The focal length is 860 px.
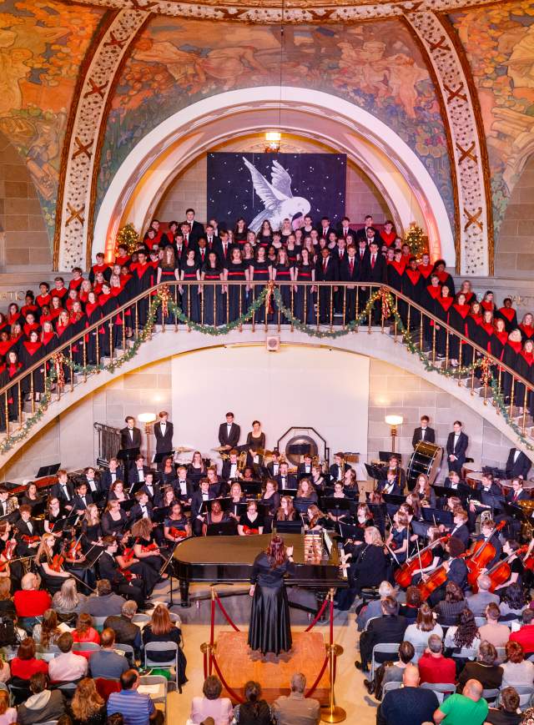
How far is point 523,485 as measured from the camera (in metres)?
14.4

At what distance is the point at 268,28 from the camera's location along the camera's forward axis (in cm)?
1544

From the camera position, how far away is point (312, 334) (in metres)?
15.7

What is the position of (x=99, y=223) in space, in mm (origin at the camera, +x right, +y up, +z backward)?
(-3448, 2872, -17797)

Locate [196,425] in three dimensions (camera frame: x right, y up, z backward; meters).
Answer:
(-1.49, -1.32, -18.20)

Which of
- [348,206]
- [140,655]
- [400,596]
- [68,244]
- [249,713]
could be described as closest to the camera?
[249,713]

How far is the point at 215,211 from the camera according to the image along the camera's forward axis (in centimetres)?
2044

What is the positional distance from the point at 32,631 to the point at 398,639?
3.96 meters

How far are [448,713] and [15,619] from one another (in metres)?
4.84

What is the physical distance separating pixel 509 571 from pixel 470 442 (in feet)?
22.5

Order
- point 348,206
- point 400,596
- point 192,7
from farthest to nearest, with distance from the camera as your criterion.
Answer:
point 348,206 → point 192,7 → point 400,596

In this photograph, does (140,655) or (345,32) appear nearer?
(140,655)

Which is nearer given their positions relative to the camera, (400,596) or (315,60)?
(400,596)

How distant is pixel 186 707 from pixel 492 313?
8.93m

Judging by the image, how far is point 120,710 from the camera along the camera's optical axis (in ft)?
25.6

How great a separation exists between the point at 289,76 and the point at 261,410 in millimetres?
6732

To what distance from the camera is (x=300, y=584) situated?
10.2 meters

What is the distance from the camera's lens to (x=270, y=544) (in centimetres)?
949

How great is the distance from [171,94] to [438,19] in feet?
17.6

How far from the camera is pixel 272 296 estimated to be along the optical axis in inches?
614

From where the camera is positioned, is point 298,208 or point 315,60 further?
point 298,208

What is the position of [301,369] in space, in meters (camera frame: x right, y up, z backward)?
(0.72, -0.14, -17.91)

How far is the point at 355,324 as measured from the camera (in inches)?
609
